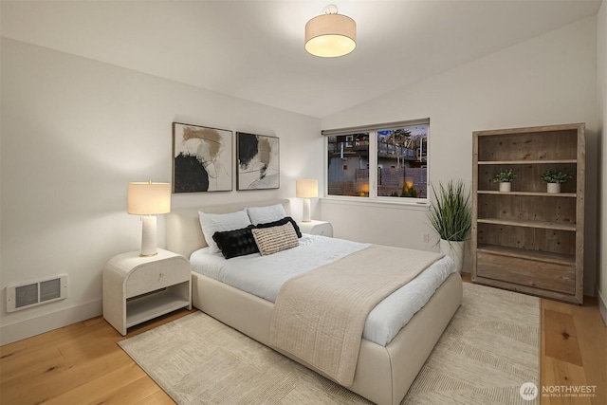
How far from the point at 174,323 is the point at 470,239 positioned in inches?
134

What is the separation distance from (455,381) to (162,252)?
8.23 feet

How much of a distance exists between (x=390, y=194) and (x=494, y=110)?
68.5 inches

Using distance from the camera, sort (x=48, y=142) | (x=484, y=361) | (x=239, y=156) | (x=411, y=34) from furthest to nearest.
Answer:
(x=239, y=156) → (x=411, y=34) → (x=48, y=142) → (x=484, y=361)

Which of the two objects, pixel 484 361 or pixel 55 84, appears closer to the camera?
pixel 484 361

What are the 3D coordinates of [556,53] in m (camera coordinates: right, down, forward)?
(2.64, -1.55, 3.25)

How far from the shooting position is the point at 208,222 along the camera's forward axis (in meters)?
3.23

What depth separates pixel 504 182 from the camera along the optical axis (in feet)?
11.3

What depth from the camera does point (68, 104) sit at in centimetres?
256

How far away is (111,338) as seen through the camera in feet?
7.98

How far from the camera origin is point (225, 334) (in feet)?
8.14

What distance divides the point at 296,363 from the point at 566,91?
12.3 feet

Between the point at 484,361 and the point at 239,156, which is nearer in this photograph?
the point at 484,361

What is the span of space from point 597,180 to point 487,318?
181 cm

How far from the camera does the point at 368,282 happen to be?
85.8 inches

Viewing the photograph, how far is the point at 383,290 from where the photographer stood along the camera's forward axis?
2018mm

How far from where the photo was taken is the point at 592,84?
10.2 ft

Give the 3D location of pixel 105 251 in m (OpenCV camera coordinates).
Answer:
(-1.79, 0.45, 2.83)

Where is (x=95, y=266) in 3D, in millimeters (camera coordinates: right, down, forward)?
(-1853, 566, 2771)

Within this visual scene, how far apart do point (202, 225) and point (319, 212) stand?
101 inches

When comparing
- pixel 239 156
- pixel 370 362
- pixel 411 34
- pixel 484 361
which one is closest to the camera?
pixel 370 362

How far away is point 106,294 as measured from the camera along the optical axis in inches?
104

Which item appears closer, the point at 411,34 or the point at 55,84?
the point at 55,84
